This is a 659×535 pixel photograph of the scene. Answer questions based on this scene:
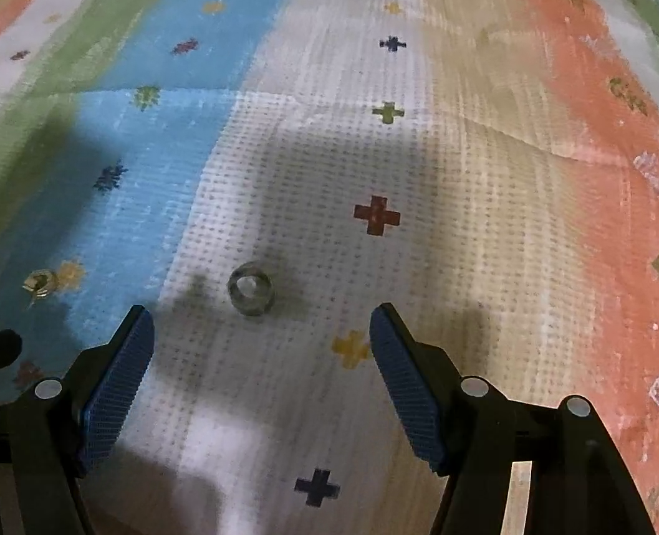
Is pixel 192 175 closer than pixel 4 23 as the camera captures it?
Yes

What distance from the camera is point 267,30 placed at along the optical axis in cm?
21.7

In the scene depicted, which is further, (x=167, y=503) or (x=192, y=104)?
(x=192, y=104)

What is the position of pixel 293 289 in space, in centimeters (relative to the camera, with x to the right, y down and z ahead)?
(-1.5, 0.9, 15.5)

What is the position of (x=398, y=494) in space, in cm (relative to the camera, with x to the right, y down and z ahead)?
(2.9, 8.6, 12.6)

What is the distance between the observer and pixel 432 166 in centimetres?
17.3

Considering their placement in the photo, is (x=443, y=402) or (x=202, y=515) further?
(x=202, y=515)

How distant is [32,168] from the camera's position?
180 mm

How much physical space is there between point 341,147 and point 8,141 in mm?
230

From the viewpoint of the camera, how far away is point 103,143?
7.32 inches

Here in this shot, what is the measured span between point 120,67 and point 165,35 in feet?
0.14

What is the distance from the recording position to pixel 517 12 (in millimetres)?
234

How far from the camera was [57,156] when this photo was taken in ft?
0.60

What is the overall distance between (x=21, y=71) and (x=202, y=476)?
0.34m

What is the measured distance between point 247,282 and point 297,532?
0.10m

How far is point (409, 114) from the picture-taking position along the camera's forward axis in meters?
0.18

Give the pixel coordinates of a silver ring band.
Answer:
(251, 290)

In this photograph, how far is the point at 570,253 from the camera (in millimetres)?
160
